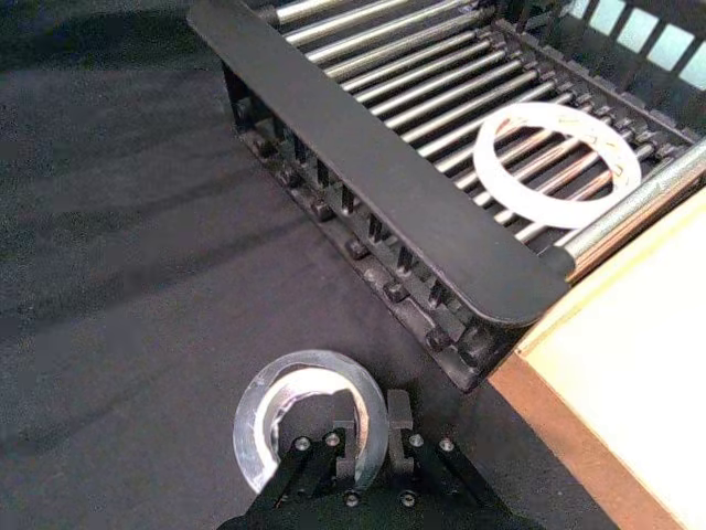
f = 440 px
The surface at (551, 475) appears at a camera distance of 7 in.
The depth of the silver tape at (260, 425) is 7 in.
The scene depth at the surface at (373, 337) is 8 in.
Measured from the camera, the closer of the surface at (53, 459) and the surface at (522, 128) is the surface at (53, 459).
The 3D distance between the surface at (551, 475) and the surface at (522, 128) comes to 8 in.
Along the camera's viewing axis, the surface at (674, 36) is 12 in out.
The surface at (543, 135) is at a depth of 11 in.
